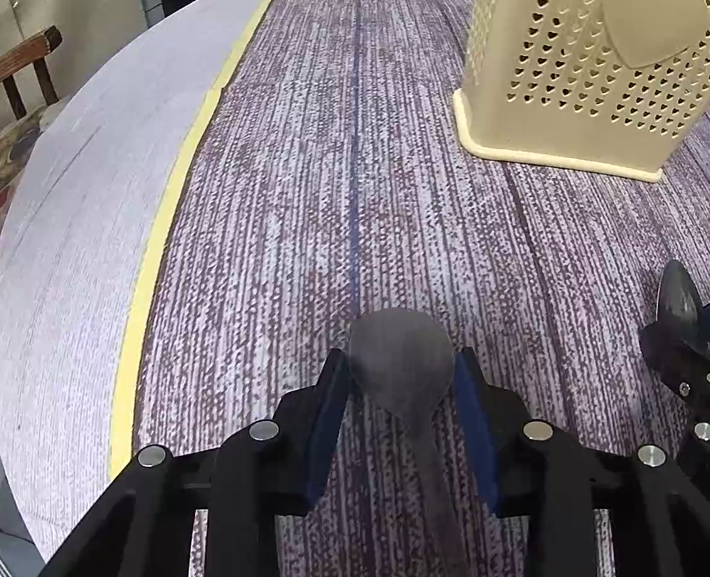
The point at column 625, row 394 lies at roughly 119 millimeters from the camera.
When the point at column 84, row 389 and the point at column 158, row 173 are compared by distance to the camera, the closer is the point at column 84, row 389.
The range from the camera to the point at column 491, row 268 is 147 millimeters.
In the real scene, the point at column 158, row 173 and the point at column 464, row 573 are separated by 221 millimeters, point to point.
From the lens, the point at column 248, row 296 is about 145 millimeters away.
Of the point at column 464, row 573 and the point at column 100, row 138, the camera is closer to the point at column 464, row 573.
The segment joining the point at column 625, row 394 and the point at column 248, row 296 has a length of 152 millimeters.
